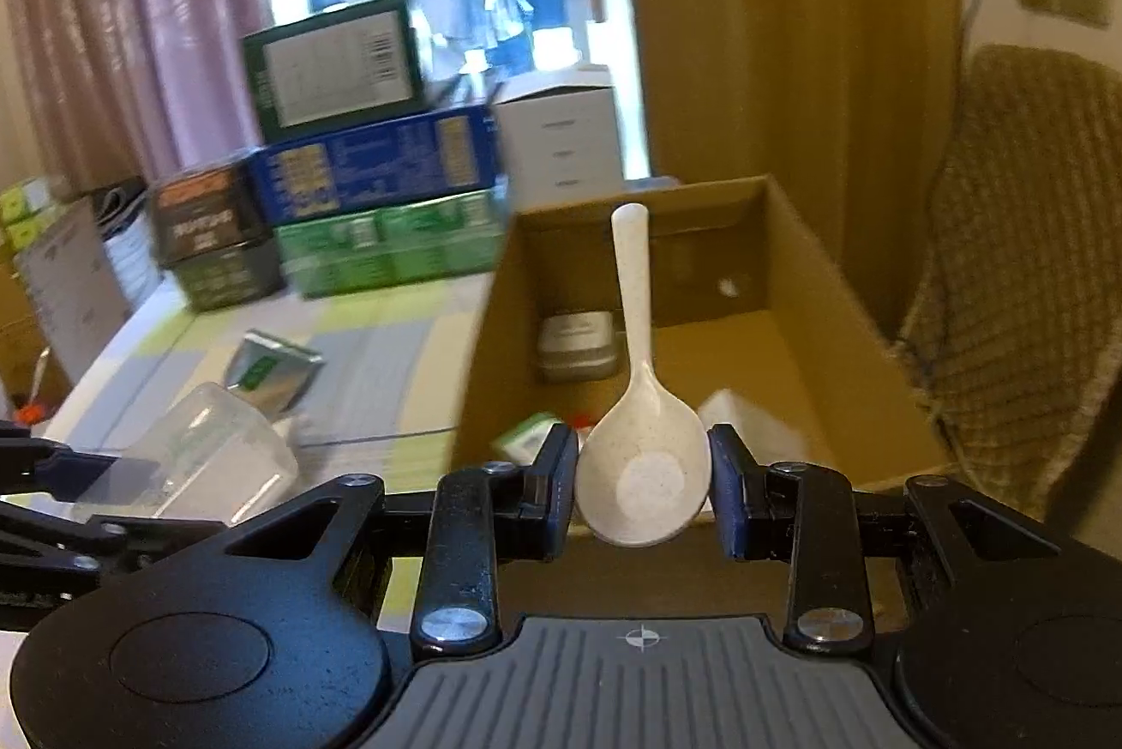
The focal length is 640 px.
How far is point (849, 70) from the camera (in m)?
0.83
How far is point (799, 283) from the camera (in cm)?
44.6
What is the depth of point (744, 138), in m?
0.86
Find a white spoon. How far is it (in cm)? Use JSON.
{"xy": [645, 461], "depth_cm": 13.4}
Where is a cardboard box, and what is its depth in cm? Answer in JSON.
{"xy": [555, 119], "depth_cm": 63.0}
